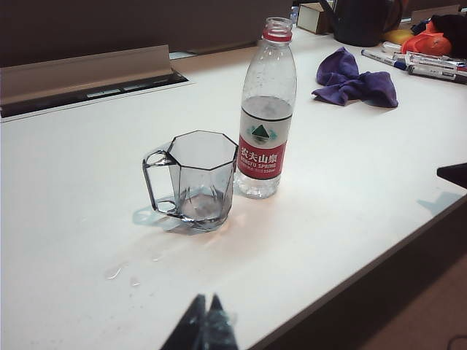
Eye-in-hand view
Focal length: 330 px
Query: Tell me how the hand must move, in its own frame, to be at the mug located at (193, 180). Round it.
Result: Move the gripper 4 centimeters to the left, 10 centimeters down and 24 centimeters forward.
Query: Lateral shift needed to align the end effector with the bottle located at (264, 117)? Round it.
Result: 4 centimeters to the right or so.
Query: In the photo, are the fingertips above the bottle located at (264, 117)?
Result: No.
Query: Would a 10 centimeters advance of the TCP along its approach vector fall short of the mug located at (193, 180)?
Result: yes
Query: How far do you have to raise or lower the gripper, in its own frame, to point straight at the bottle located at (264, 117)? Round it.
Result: Shift 5 centimeters down.
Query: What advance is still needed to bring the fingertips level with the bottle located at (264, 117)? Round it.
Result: 30 centimeters more.
